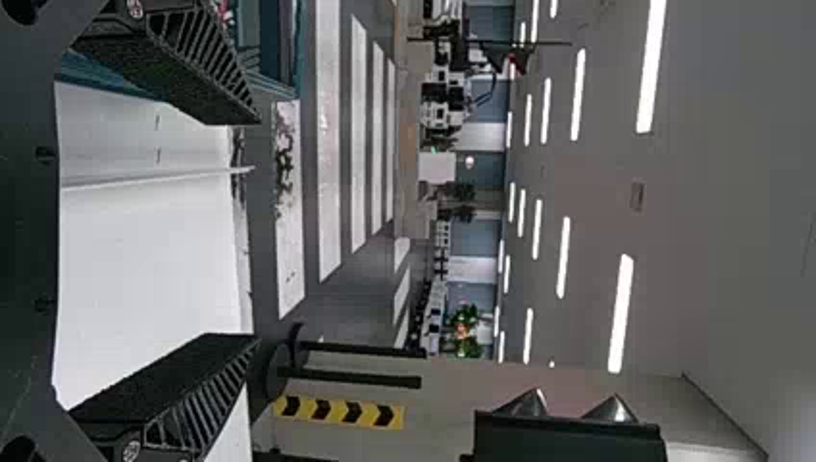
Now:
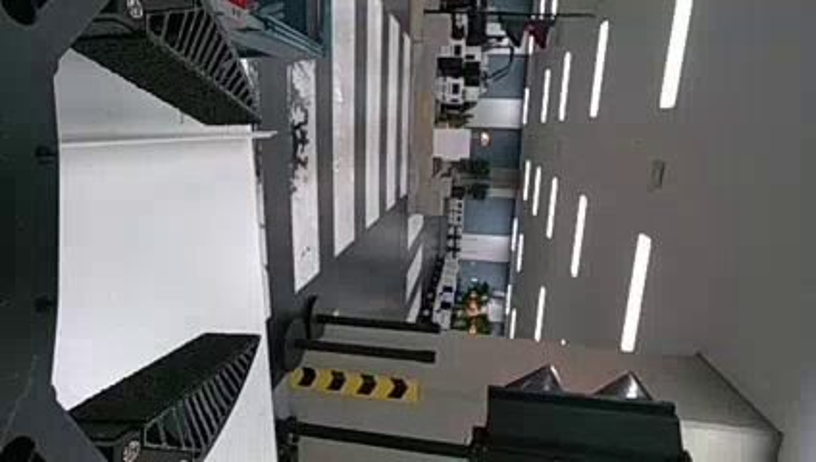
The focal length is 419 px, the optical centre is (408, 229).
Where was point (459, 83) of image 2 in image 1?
[443, 108]
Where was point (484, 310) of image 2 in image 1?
[472, 333]
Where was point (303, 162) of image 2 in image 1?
[287, 188]
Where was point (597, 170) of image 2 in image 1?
[579, 192]
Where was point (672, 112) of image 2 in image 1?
[648, 136]
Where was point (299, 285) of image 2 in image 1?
[283, 311]
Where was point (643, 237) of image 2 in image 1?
[626, 258]
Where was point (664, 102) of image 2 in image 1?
[641, 127]
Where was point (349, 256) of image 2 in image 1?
[334, 281]
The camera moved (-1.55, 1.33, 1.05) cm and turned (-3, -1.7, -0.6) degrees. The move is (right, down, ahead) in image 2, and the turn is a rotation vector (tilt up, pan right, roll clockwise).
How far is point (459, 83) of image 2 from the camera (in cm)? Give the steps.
In image 1: (443, 108)
Lens distortion: small
With the camera's turn undone = (443, 108) rotated by (3, 1.7, 0.6) degrees = (458, 84)
Shift in x = 458 − 459 = -1 px, too small to triangulate
Estimated depth ≈ 853.0 cm
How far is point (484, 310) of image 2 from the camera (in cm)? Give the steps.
In image 1: (472, 333)
Lens distortion: small
With the camera's turn undone = (472, 333) rotated by (3, 1.7, 0.6) degrees = (483, 311)
Shift in x = 483 − 484 = -1 px, too small to triangulate
Estimated depth ≈ 1074.9 cm
